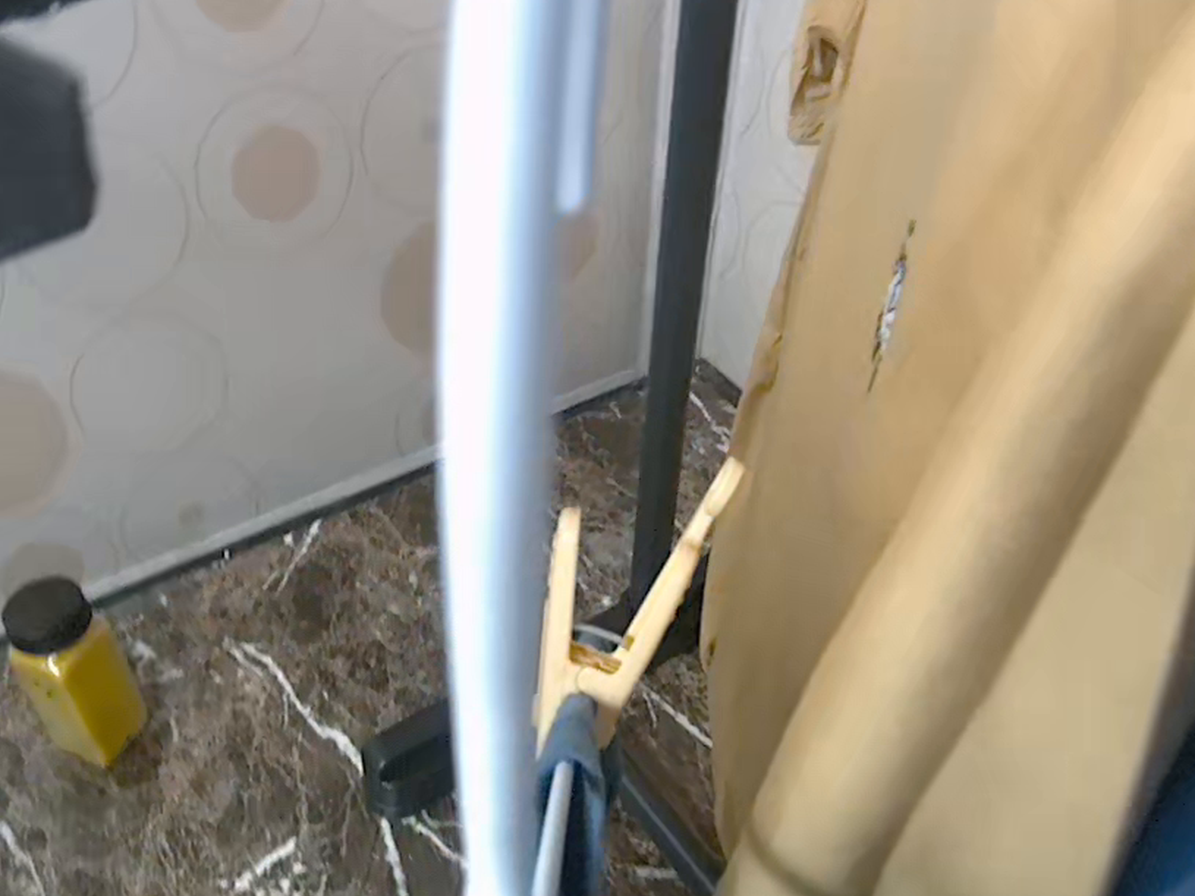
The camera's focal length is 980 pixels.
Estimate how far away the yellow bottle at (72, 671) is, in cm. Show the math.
Real span ~ 10.7 cm
Edge pixels: (24, 587), (120, 752)
Span in pixels = sqrt((120 - 24)**2 + (752 - 587)**2) = 191 px
Distance from the camera = focal length * real span / span in pixels = 980 * 10.7 / 191 = 54.9 cm
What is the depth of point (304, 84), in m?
0.604
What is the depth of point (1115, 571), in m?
0.142
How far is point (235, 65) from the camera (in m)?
0.577
